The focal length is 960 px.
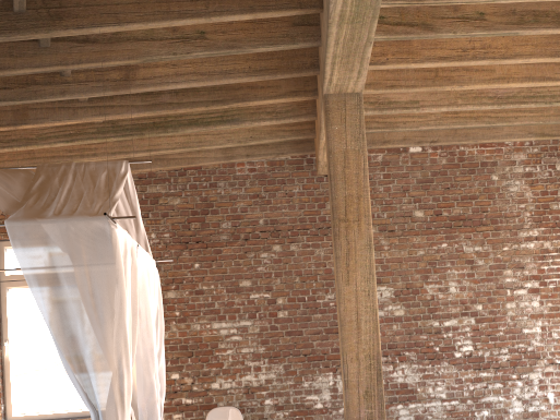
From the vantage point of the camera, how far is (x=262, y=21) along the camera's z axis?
702 centimetres

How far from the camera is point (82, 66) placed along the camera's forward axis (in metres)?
6.99

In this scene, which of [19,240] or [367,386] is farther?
[367,386]

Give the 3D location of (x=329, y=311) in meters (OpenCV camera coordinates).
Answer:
(0.49, 1.01, 9.58)

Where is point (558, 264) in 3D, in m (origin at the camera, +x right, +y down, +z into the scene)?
(2.84, 0.54, 9.63)

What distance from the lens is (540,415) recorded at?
9.33 metres

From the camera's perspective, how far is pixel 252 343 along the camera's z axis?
9539 mm

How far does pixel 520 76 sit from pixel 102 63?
358 cm

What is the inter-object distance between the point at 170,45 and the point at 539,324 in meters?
4.77

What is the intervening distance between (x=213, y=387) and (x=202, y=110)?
2.69m

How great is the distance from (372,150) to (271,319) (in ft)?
6.56

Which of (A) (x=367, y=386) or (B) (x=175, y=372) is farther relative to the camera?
(B) (x=175, y=372)

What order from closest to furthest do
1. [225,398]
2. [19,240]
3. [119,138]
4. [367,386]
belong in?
1. [19,240]
2. [367,386]
3. [119,138]
4. [225,398]

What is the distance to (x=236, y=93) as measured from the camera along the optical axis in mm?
8142

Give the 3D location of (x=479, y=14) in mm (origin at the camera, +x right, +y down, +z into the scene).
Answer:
(1420, -1385, 7001)

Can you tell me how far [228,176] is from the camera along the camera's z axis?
9880 mm

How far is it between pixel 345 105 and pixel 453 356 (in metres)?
3.37

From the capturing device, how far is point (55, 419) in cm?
952

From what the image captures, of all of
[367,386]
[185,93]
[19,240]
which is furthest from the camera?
[185,93]

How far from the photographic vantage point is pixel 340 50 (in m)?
6.44

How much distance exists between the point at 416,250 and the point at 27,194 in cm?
429

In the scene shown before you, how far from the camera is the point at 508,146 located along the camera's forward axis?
9879 millimetres

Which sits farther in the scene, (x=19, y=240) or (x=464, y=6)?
(x=464, y=6)
